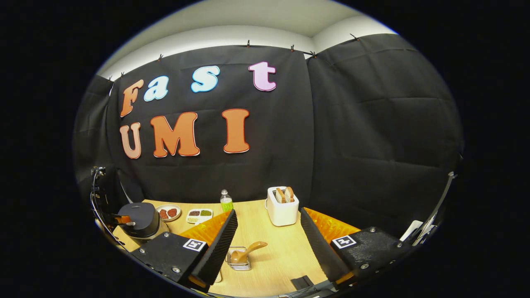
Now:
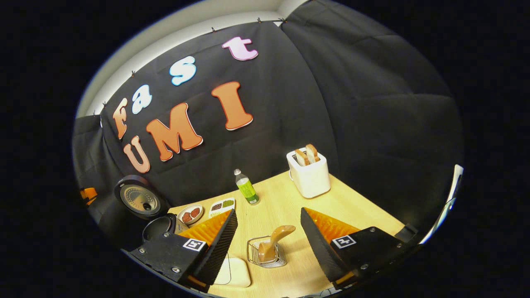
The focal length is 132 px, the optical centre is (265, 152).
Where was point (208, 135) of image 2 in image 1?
[206, 150]
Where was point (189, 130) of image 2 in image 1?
[190, 139]
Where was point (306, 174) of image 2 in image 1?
[280, 208]
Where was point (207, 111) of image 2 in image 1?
[212, 128]
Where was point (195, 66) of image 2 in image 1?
[217, 80]
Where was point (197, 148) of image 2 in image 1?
[191, 157]
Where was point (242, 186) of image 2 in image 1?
[224, 204]
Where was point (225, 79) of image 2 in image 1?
[238, 104]
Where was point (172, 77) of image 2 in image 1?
[193, 81]
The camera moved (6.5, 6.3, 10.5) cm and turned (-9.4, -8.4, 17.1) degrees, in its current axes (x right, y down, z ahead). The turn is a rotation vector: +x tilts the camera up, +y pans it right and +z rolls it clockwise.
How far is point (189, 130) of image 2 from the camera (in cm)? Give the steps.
Match in image 1: (190, 139)
Lens distortion: too large to triangulate
Depth by eye ≈ 68.7 cm
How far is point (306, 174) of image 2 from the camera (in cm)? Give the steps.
Match in image 1: (280, 208)
Lens distortion: too large to triangulate
Depth by eye ≈ 43.5 cm
